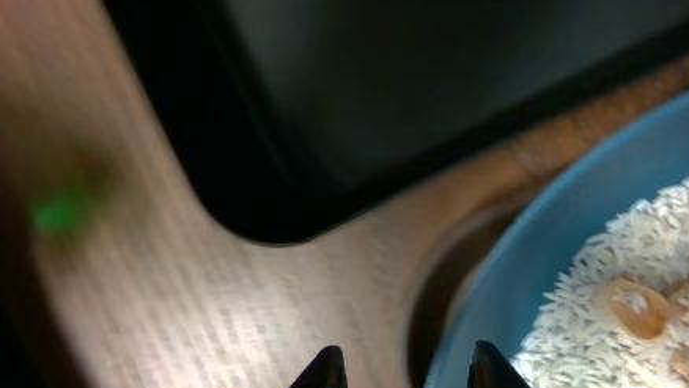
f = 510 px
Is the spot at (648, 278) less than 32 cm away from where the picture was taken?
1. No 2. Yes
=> 2
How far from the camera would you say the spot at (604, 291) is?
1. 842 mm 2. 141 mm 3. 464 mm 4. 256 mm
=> 2
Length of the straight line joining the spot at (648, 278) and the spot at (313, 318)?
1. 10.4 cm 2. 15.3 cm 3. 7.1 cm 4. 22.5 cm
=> 1
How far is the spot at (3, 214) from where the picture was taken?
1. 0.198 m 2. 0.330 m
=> 1
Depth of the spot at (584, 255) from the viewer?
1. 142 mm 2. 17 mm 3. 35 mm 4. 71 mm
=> 1
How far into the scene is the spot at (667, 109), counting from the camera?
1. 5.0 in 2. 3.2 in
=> 1
